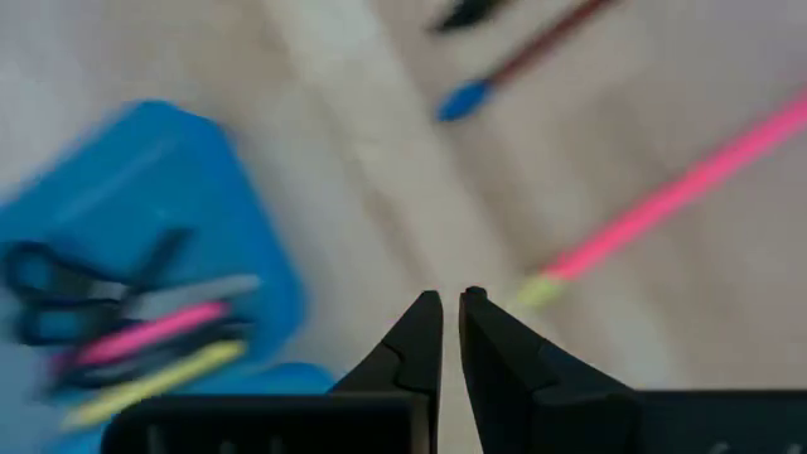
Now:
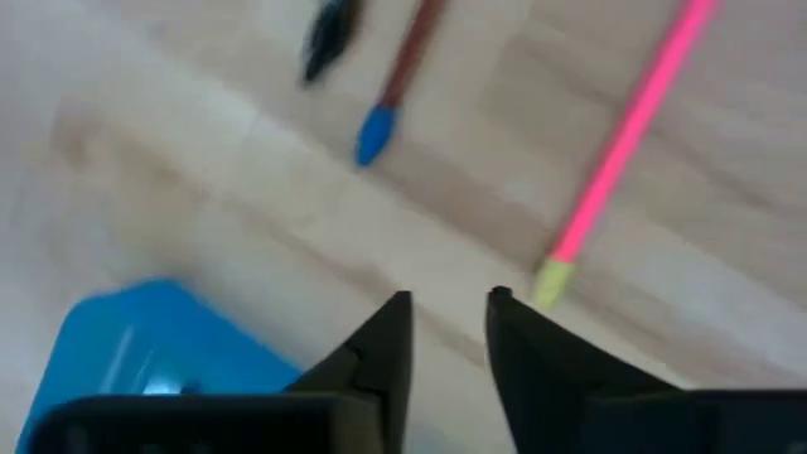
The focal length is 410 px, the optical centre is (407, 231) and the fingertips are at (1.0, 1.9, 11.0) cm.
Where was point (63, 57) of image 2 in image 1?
out of view
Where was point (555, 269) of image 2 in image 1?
[544, 282]
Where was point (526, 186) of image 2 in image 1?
[558, 203]
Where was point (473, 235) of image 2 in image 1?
[495, 223]
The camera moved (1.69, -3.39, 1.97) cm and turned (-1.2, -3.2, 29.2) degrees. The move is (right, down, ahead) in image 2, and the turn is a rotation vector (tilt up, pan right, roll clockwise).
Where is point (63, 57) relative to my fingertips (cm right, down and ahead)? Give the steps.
Same point in image 1: out of view, so can't triangulate
Depth by eye ~ 20.3 cm
Right of the camera ~ -17.2 cm
Down from the camera ~ -8.7 cm
From the fingertips = (right, down, depth) - fingertips = (-17.2, -8.7, 20.3) - (1.0, 1.9, 11.0) = (-18.2, -10.6, 9.3) cm
Between the fingers? no
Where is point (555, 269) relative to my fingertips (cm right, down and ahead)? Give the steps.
Same point in image 1: (544, 282)
Lens distortion: small
With the camera's turn undone = (544, 282) rotated by (1.2, 3.2, -29.2) degrees = (574, 194)
Parallax in y = 194 - 269 = -75 px
Pixels from centre = 194 - 231 = -37 px
Depth = (focal length * move down - pixels from centre * move ahead) / parallax = (410 * (-3.39) - (-37) * 1.97) / (-75) = (-1389.9 - (-72.89)) / (-75) = -1317.01 / (-75) = 17.6 cm
Right of the camera = (x - centre x) * depth / focal length = (555 - 407) * 17.6 / 410 = 6.4 cm
Down from the camera = (y - centre y) * depth / focal length = (269 - 231) * 17.6 / 410 = 1.6 cm
From the fingertips = (right, down, depth) - fingertips = (6.4, 1.6, 17.6) - (1.0, 1.9, 11.0) = (5.4, -0.3, 6.6) cm
Between the fingers? no
